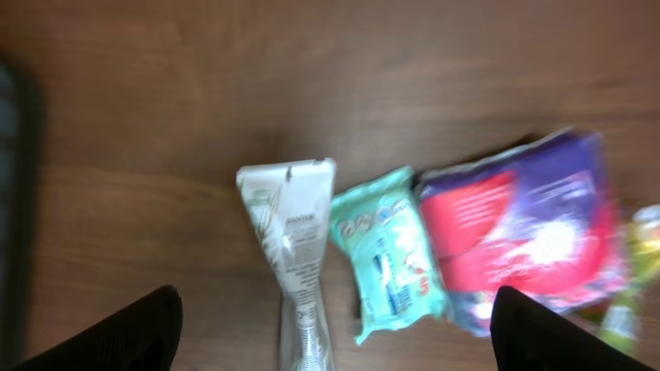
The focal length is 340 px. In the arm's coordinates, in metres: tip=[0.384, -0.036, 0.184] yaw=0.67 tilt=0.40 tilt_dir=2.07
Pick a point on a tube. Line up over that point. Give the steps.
Tube: at (285, 189)
Spot straight below the gripper: (316, 223)
Offset right in the picture ≈ -0.021 m
Offset up in the picture ≈ 0.023 m
Picture right, in the arm's axes = (cos(yaw), sin(yaw)) = (cos(0.67), sin(0.67)) = (0.784, 0.621)
Picture up, in the arm's axes = (-sin(yaw), cos(yaw)) = (-0.621, 0.784)
Move = offset right × picture right + offset up × picture up = -0.021 × (0.784, 0.621) + 0.023 × (-0.621, 0.784) = (-0.031, 0.005) m
Goal = tip + move = (0.384, -0.036) + (-0.031, 0.005) = (0.353, -0.031) m
Distance to move = √((-0.031)² + 0.005²) = 0.031 m
Lined up already (within 0.02 m)? 0.031 ≥ 0.02, so no
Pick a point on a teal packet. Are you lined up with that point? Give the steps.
Teal packet: at (378, 236)
Spot straight below the gripper: (316, 223)
Offset right in the picture ≈ 0.049 m
Offset up in the picture ≈ -0.014 m
Picture right, in the arm's axes = (cos(yaw), sin(yaw)) = (cos(0.67), sin(0.67)) = (0.784, 0.621)
Picture up, in the arm's axes = (-sin(yaw), cos(yaw)) = (-0.621, 0.784)
Move = offset right × picture right + offset up × picture up = 0.049 × (0.784, 0.621) + (-0.014) × (-0.621, 0.784) = (0.047, 0.019) m
Goal = tip + move = (0.384, -0.036) + (0.047, 0.019) = (0.431, -0.017) m
Distance to move = √(0.047² + 0.019²) = 0.051 m
Lined up (within 0.02 m)? 0.051 ≥ 0.02, so no
